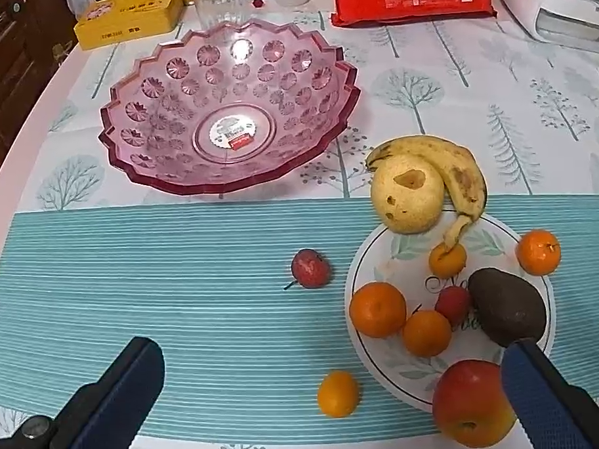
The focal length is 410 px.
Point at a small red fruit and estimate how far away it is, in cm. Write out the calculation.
Position in the image: (311, 267)
Edge pixels: (290, 268), (331, 269)
Span in the image = sqrt((331 - 290)^2 + (269 - 268)^2) = 41 px
True span ≈ 3.5 cm
Distance = focal length * true span / span in the image = 410 * 3.5 / 41 = 35.0 cm
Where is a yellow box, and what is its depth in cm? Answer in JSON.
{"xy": [130, 16], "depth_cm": 53.7}
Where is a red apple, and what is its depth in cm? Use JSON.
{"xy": [473, 402], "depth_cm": 24.8}
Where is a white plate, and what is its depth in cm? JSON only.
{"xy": [396, 371], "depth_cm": 31.6}
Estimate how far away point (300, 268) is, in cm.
33.3
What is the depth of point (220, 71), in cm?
47.1
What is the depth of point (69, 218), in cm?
38.7
